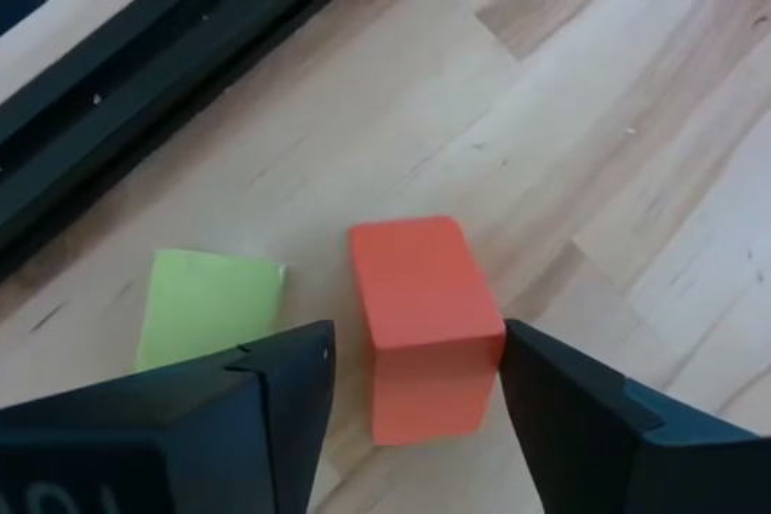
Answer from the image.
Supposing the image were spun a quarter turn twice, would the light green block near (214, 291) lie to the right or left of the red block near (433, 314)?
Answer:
right
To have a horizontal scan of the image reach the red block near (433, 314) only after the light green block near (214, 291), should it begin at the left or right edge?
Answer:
left
